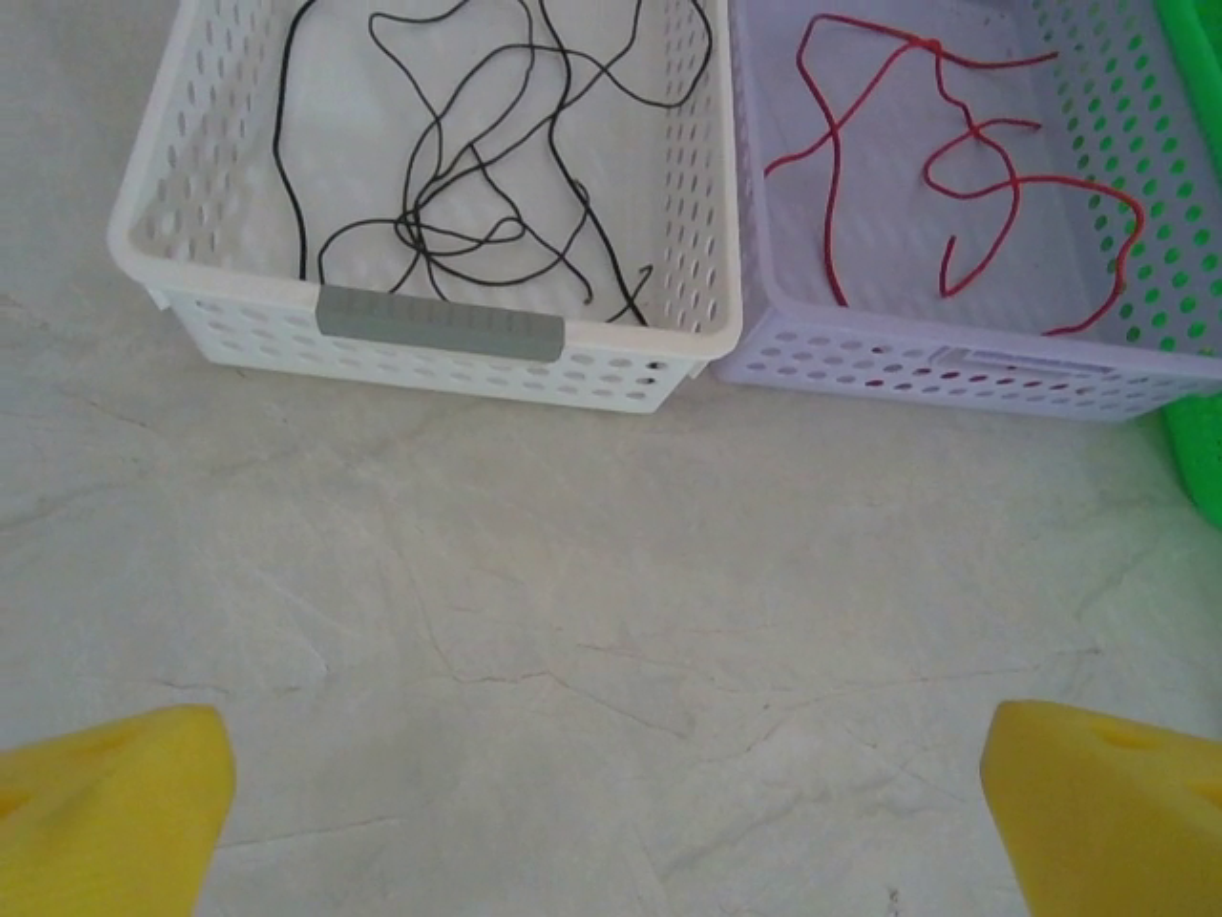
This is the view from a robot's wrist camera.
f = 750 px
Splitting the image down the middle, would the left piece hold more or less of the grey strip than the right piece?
more

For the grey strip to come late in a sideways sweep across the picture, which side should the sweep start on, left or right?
right

